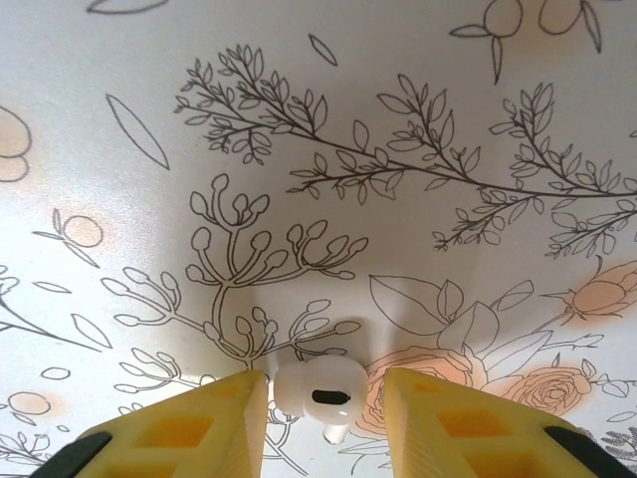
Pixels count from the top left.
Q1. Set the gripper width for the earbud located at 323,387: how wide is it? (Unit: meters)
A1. 0.022 m

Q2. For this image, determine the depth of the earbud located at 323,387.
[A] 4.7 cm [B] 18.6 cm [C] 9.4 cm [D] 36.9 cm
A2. [C] 9.4 cm

